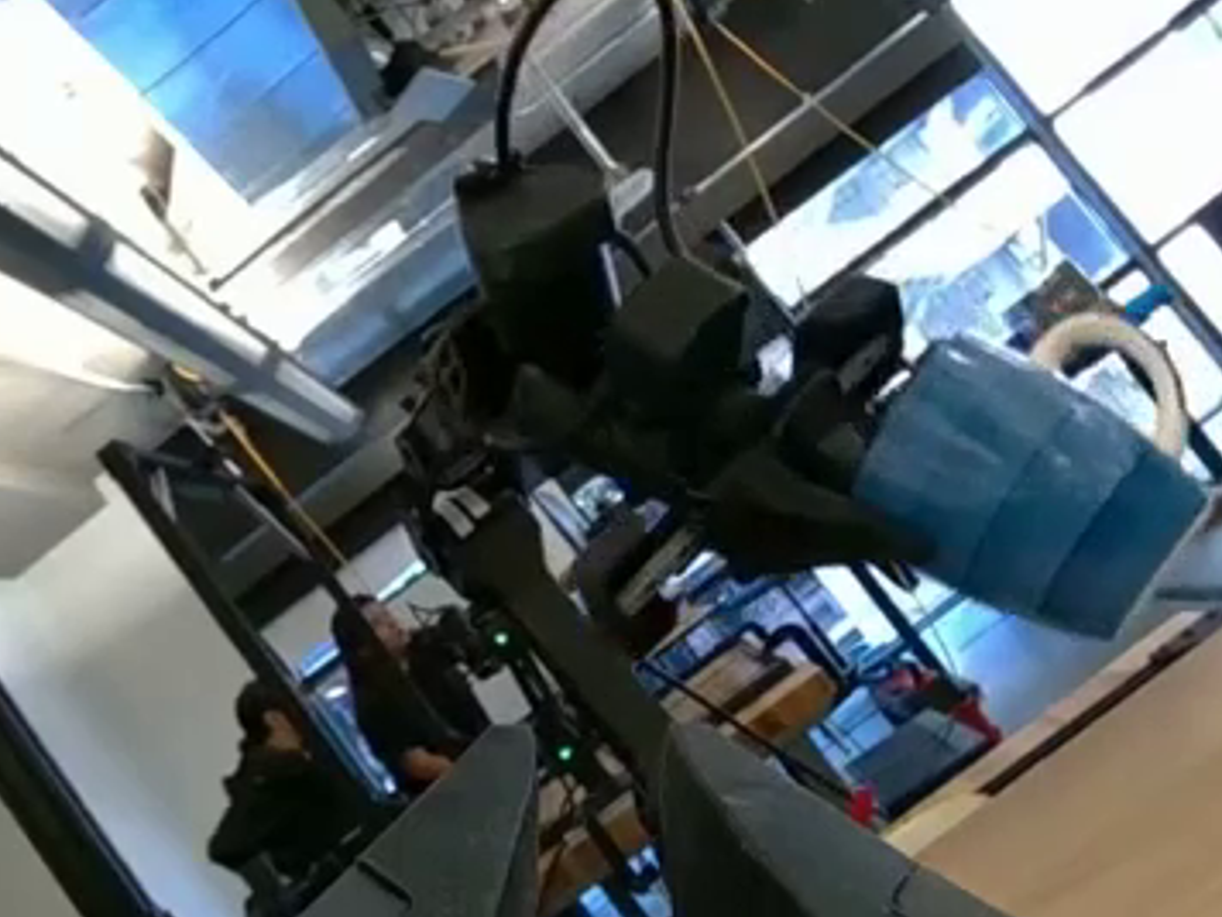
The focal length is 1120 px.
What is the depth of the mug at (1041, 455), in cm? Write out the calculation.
Real size ≈ 10.5 cm
Opposite edges: (903, 386), (1192, 531)
Size in pixels = √((1192 - 903)² + (531 - 386)²) = 323 px
Distance = focal length · real size / size in pixels = 1120 · 10.5 / 323 = 36.4 cm
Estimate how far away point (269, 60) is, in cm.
277.1
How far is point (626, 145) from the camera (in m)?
3.775
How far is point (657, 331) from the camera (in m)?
0.414
